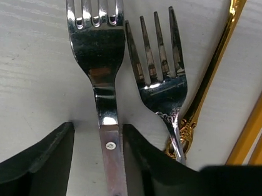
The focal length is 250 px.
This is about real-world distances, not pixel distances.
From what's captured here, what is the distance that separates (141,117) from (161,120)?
0.012m

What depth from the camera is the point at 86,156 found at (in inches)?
6.20

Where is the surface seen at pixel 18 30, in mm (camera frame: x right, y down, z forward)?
(-57, -34, 119)

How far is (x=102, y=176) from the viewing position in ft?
0.545

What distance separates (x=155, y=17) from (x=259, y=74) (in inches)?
2.61

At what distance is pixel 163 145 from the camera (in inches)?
6.05

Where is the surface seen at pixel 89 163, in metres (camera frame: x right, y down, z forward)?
(-0.028, 0.043, 0.160)

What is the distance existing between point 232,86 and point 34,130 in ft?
0.390

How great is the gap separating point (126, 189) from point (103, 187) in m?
0.022

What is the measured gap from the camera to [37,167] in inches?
3.06

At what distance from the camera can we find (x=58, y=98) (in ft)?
0.450

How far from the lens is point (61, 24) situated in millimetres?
119

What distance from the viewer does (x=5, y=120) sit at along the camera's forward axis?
14.2 cm

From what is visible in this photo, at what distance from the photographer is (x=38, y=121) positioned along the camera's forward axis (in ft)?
0.471

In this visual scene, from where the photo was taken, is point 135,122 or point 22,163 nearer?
point 22,163

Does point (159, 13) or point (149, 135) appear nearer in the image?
point (159, 13)

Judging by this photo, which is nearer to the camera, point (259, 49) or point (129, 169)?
point (129, 169)
